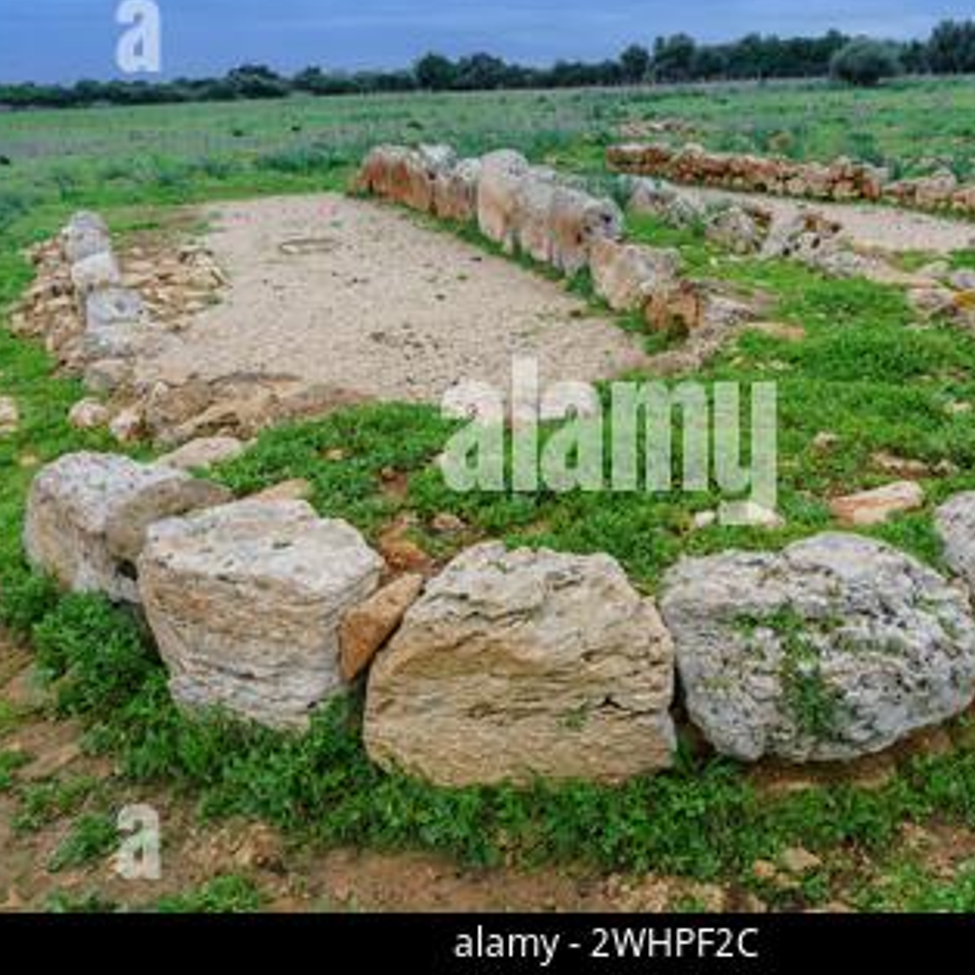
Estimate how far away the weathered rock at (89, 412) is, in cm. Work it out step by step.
Edge pixels: (68, 414), (110, 414)
Real size ≈ 32.6 cm
Size in the image = 110 - 68 = 42 px
Focal length ≈ 1150 px
Distance from the camera = focal length * real size / size in the image = 1150 * 32.6 / 42 = 892.6 cm
